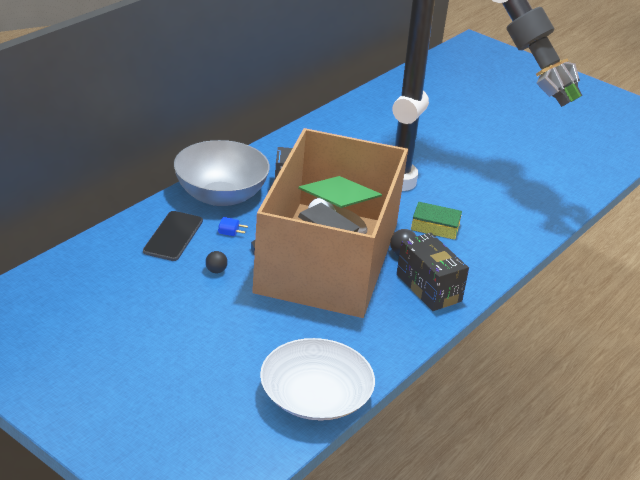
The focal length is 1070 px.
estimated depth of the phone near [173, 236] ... 6.5ft
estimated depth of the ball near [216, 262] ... 6.2ft
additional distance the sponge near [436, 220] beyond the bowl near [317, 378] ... 1.1ft
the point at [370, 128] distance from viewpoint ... 7.8ft
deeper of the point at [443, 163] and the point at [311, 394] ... the point at [443, 163]
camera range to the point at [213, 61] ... 7.2ft
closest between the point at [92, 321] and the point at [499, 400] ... the point at [92, 321]
